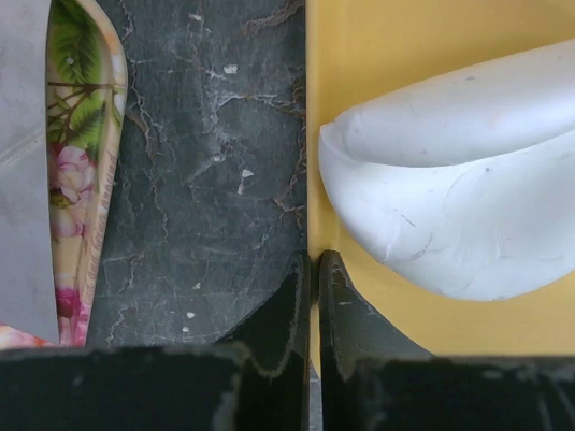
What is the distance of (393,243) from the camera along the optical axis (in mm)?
123

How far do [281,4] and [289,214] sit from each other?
0.203 ft

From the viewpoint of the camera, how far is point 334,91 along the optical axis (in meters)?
0.129

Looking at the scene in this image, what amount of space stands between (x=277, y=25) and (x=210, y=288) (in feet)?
0.298

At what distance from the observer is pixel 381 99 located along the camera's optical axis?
0.115 metres

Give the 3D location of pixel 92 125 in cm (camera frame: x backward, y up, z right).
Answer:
(-13.9, 2.6, -5.6)

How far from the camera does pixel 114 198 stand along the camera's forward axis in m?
0.153

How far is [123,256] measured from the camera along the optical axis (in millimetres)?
163

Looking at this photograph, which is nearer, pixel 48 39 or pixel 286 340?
pixel 286 340

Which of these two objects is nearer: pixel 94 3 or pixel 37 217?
pixel 94 3

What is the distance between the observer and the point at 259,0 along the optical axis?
0.396 ft

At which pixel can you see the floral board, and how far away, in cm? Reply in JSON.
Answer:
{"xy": [80, 106], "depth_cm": 13.6}

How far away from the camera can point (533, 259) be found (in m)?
0.120

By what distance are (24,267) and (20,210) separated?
0.023m

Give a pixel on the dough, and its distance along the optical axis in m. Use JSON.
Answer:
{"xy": [493, 192], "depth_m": 0.118}

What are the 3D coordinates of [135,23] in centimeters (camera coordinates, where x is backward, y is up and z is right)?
(-12.7, 5.2, -4.1)

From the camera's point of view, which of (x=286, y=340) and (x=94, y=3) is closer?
(x=286, y=340)

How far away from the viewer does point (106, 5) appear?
125 millimetres
